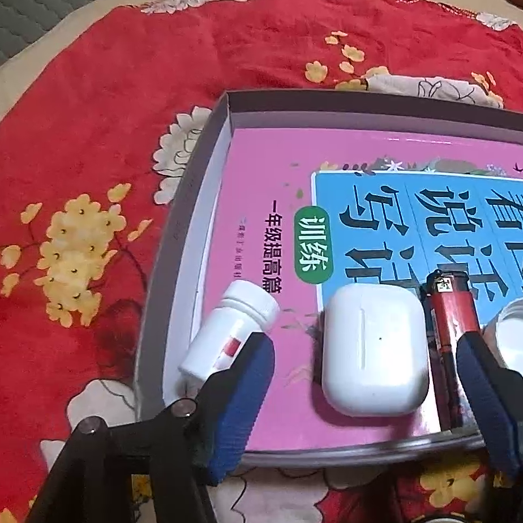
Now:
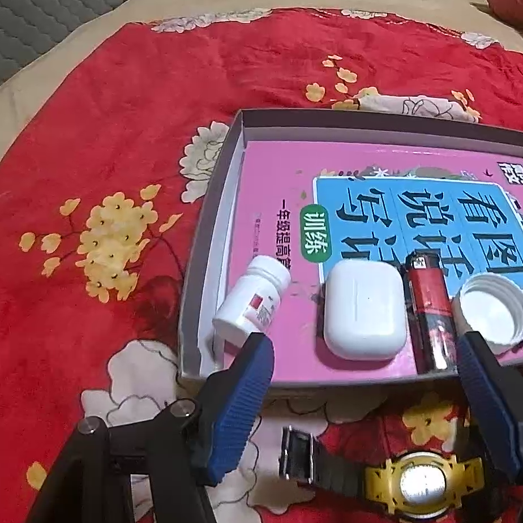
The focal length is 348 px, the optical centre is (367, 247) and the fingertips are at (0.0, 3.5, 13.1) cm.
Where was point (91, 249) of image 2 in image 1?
[52, 263]
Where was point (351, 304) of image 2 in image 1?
[357, 340]
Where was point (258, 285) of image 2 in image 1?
[235, 323]
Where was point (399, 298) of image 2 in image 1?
[418, 331]
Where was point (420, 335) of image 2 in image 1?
[445, 381]
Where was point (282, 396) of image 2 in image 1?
[269, 464]
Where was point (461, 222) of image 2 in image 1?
[490, 229]
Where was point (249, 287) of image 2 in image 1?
[225, 324]
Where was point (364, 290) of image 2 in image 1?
[373, 322]
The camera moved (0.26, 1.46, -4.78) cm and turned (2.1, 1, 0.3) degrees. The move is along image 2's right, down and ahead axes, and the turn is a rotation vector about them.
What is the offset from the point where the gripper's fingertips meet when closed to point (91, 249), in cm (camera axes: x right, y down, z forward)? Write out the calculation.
Same point in image 1: (52, 263)
Lens distortion: too large to triangulate
Depth ≈ 18.9 cm
Right of the camera ≈ -19.5 cm
Down from the camera ≈ 0.1 cm
Offset = (right, down, depth) - fingertips = (-19.5, 0.1, 18.9) - (0.0, 3.5, 13.1) = (-19.5, -3.4, 5.8) cm
Between the fingers? no
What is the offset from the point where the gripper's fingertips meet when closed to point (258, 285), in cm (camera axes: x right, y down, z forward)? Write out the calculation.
Same point in image 1: (235, 323)
Lens distortion: significant, but it mostly cancels in the depth
Without the rotation = (235, 323) rotated by (-2.1, -1, -0.3) degrees = (227, 338)
Disparity in y = 338 - 285 = 53 px
Pixels from centre = 338 - 247 = 91 px
Depth = (focal length × move down - pixels from centre × move ahead) / disparity = (348 × 1.46 - 91 × (-4.78)) / 53 = (508.08 - (-434.98)) / 53 = 943.06 / 53 = 17.8 cm
Right of the camera ≈ -5.8 cm
Down from the camera ≈ 2.0 cm
Offset = (right, down, depth) - fingertips = (-5.8, 2.0, 17.8) - (0.0, 3.5, 13.1) = (-5.8, -1.5, 4.7) cm
Between the fingers? no
